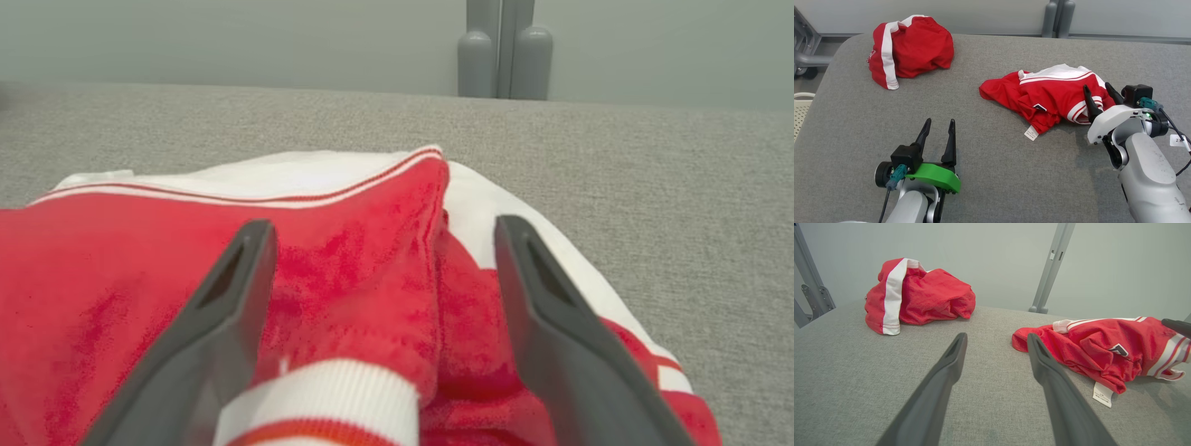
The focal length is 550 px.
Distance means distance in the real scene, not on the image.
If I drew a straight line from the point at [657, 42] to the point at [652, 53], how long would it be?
Measured in 3D, the distance from the point at [657, 42] to the point at [652, 53] is 14 mm.
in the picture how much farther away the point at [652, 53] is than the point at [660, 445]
Seen from the camera, the point at [652, 53] lies further off than the point at [660, 445] by about 523 mm.
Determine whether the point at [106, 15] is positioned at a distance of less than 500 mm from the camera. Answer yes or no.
no
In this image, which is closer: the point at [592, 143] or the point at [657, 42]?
Of the point at [657, 42] and the point at [592, 143], the one nearer the lens is the point at [592, 143].
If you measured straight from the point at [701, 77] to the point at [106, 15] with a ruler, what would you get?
The 3D distance between the point at [701, 77] and the point at [106, 15] comes to 691 mm.
